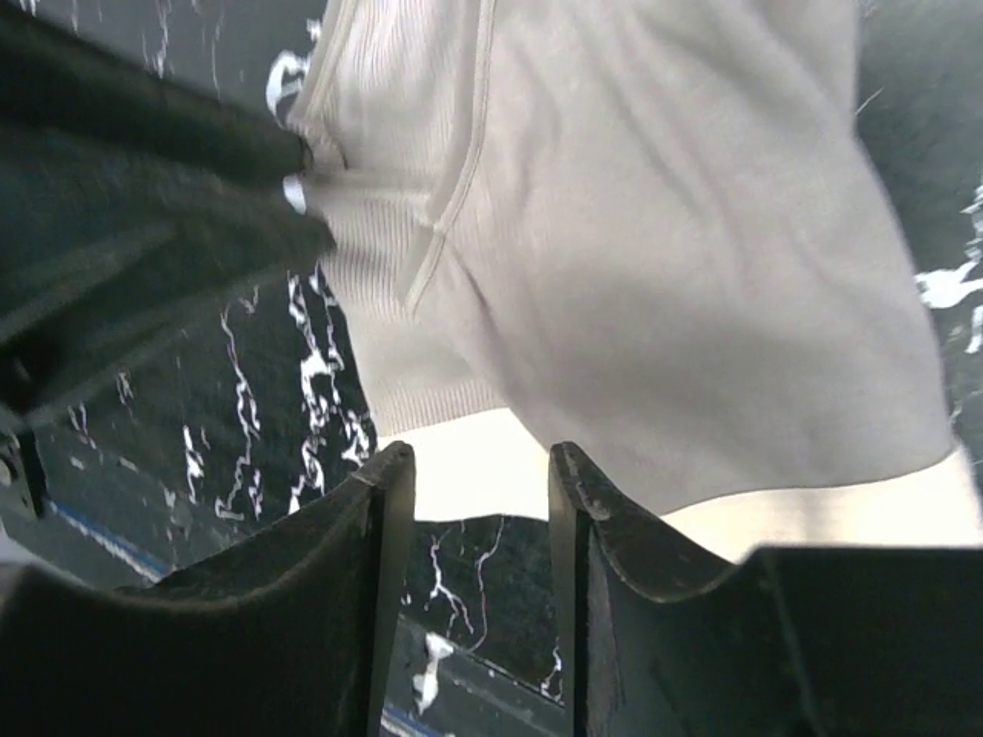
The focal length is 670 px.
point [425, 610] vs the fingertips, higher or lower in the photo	lower
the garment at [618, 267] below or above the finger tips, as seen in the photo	above
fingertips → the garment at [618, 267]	62 mm
